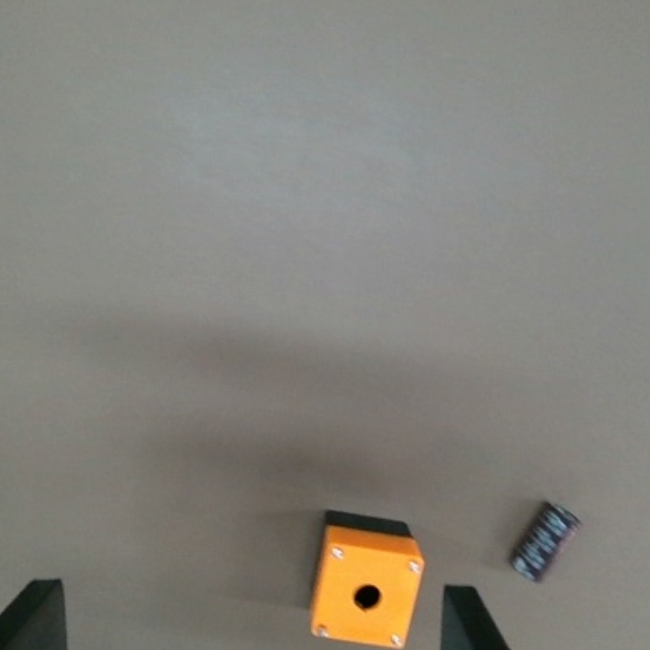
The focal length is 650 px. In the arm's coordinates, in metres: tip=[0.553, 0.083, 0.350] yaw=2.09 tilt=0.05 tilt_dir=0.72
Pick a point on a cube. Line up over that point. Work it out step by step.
Cube: pixel (366, 585)
Spot straight below the gripper: (278, 368)
Offset right in the image ~ 0.065 m
Offset up in the image ~ -0.165 m
Image right, in the arm's axes = (cos(yaw), sin(yaw)) = (cos(2.09), sin(2.09)) = (-0.496, 0.868)
Image up, in the arm's axes = (-sin(yaw), cos(yaw)) = (-0.868, -0.496)
Move = offset right * image right + offset up * image up = 0.065 * (-0.496, 0.868) + (-0.165) * (-0.868, -0.496) = (0.111, 0.138) m
Target = tip + move = (0.553, 0.083) + (0.111, 0.138) = (0.664, 0.221) m
Distance to move = sqrt(0.111**2 + 0.138**2) = 0.177 m
Lined up before the move (within 0.02 m)? 0.177 >= 0.02, so no
